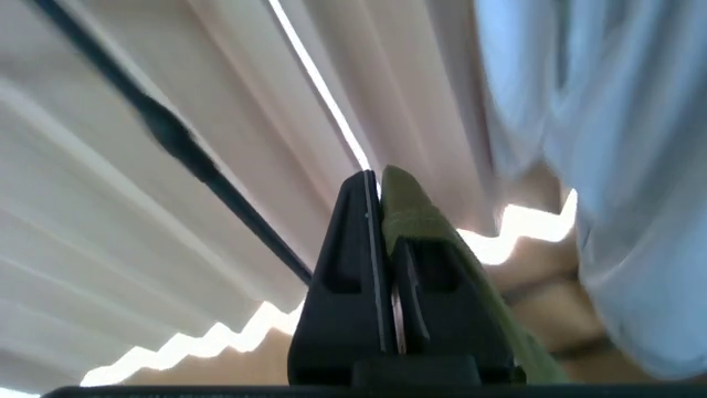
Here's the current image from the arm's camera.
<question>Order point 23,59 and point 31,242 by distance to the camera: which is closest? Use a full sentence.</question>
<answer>Weighing point 23,59 against point 31,242 for camera distance, the nearer is point 23,59.</answer>
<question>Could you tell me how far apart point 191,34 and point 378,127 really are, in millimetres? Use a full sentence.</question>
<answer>The estimated distance from point 378,127 to point 191,34 is 353mm.</answer>
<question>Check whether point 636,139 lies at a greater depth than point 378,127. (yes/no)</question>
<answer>No.</answer>
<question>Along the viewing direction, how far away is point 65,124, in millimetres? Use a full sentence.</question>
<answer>Point 65,124 lies at roughly 586mm from the camera.</answer>
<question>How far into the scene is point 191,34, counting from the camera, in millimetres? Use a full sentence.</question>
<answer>The camera sees point 191,34 at a depth of 561mm.</answer>
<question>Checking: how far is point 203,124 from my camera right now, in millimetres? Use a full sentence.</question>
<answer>Along the camera's viewing axis, point 203,124 is 631mm out.</answer>
